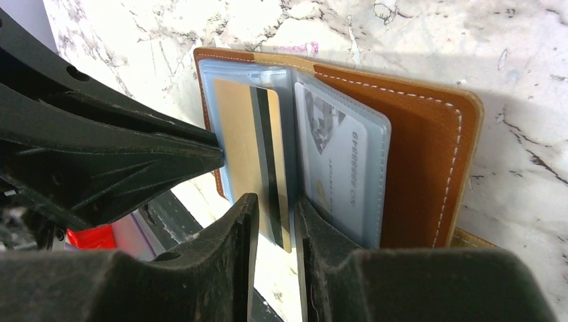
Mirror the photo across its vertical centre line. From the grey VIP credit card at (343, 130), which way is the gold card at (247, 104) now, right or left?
right

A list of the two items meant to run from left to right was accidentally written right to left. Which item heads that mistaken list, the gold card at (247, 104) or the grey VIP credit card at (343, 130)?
the grey VIP credit card

